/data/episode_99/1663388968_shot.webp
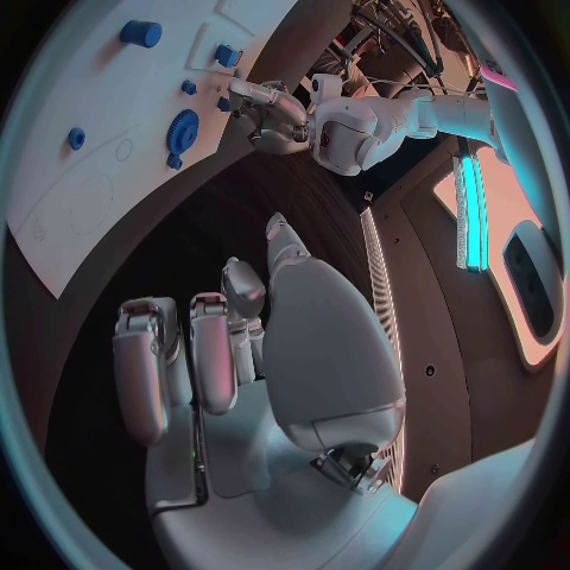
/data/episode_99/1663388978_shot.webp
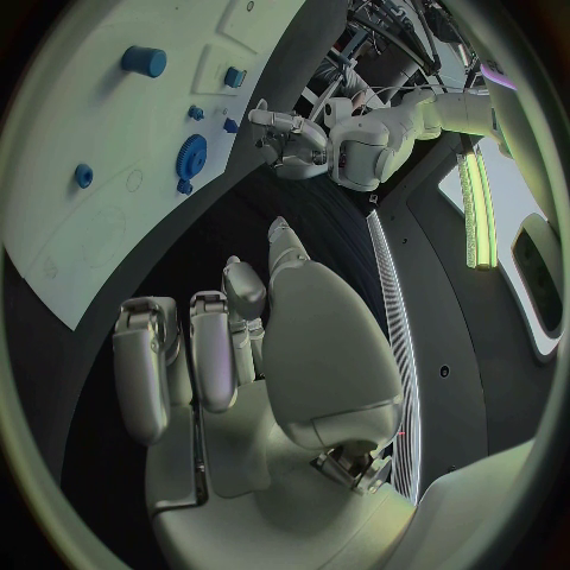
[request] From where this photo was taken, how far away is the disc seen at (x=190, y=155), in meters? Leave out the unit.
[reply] 0.18
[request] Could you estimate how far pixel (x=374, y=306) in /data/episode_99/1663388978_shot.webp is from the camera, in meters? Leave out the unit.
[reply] 1.24
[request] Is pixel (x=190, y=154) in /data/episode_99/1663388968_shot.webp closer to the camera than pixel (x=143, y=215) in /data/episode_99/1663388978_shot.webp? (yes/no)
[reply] No.
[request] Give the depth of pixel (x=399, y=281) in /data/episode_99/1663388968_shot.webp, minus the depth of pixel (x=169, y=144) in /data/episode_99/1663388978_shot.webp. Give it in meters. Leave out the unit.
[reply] 1.33
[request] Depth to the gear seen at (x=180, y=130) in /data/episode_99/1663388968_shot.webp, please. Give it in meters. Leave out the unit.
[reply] 0.16
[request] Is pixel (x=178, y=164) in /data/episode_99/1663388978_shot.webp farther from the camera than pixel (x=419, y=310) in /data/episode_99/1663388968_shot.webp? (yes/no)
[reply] No.
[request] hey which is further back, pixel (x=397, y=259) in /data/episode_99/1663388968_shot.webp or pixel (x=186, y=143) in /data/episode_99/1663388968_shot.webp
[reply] pixel (x=397, y=259) in /data/episode_99/1663388968_shot.webp
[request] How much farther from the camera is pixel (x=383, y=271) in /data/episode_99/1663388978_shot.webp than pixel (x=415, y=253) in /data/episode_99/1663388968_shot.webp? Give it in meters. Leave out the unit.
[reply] 0.36
